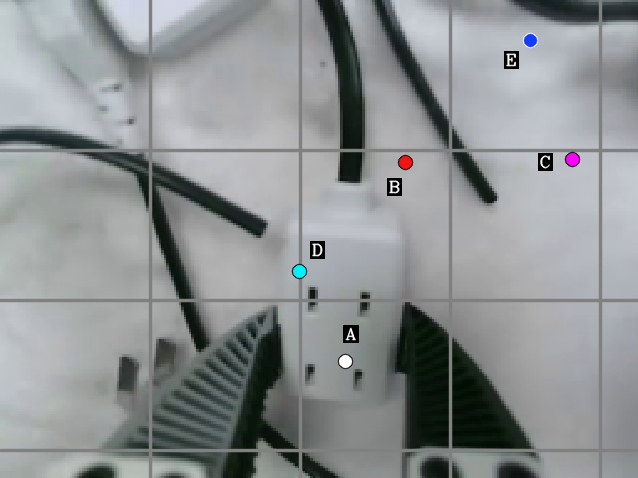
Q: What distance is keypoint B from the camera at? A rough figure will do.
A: About 4 inches.
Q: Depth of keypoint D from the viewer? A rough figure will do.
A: About 4 inches.
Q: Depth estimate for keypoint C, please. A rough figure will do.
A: About 4 inches.
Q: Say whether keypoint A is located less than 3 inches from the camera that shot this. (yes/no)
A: No.
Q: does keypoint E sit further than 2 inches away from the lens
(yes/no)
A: Yes.
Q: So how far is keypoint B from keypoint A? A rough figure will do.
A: About 2 inches.
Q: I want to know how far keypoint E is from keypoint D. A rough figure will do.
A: About 3 inches.
